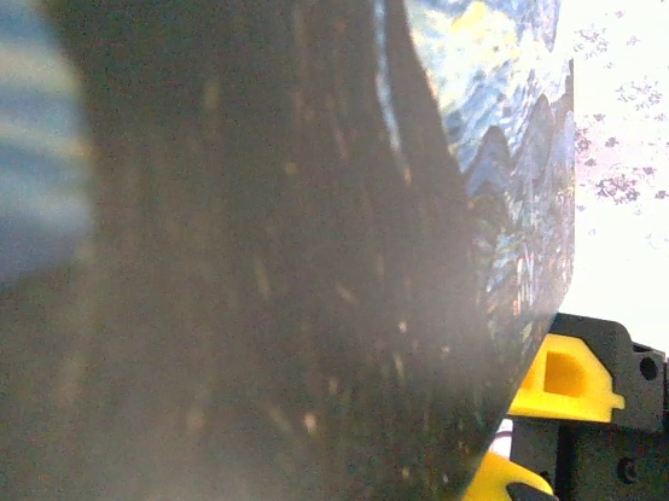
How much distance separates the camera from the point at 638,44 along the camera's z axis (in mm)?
530

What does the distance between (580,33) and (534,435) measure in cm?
56.7

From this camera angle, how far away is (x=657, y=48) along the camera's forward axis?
523 mm

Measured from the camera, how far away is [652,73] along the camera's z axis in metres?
0.529

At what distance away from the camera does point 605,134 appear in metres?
0.565

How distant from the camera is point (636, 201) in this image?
56.5 cm

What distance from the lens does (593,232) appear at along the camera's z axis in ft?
1.953

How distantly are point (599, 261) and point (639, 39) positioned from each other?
258 millimetres

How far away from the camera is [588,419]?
0.112 metres

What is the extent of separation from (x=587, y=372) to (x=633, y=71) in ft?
1.832

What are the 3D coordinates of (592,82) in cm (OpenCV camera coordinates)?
(30.4, -19.8, 56.1)

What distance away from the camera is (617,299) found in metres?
0.598

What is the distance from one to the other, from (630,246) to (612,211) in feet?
0.156

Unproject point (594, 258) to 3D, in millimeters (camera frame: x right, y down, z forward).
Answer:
(328, 11, 600)

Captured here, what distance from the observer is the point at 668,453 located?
0.343 feet

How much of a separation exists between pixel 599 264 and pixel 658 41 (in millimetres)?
259

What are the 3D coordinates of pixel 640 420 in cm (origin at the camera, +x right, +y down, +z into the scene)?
(7.0, 3.9, 10.8)
